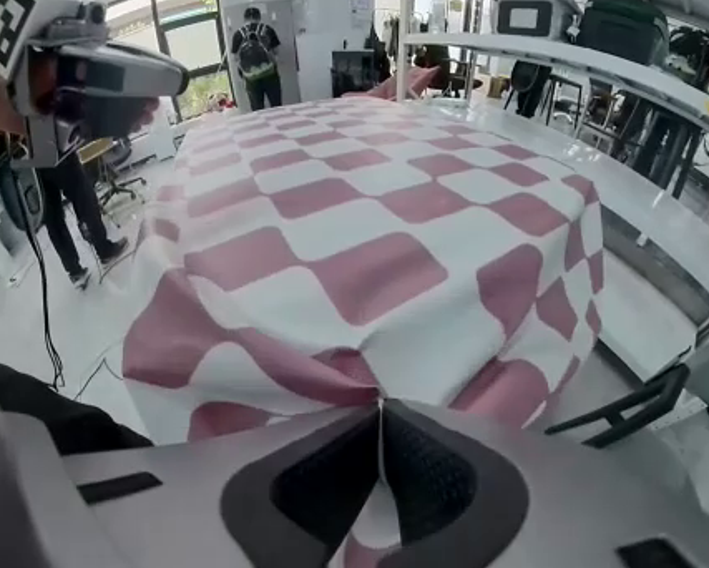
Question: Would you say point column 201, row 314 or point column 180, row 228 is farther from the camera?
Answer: point column 180, row 228

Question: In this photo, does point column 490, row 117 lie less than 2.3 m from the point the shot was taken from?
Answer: yes

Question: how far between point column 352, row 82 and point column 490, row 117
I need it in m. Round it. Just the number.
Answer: 3.56

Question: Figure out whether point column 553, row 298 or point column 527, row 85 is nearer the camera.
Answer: point column 553, row 298

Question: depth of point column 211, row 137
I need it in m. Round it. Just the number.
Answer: 0.50

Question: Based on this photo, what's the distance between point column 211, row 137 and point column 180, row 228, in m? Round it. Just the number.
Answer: 0.41

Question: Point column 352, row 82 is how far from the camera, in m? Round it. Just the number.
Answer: 3.50

